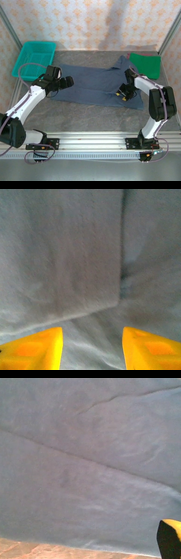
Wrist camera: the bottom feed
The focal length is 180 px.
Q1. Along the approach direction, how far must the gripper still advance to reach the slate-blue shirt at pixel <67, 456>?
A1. ~16.4 centimetres.

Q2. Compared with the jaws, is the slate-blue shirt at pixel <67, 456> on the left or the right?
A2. Left.

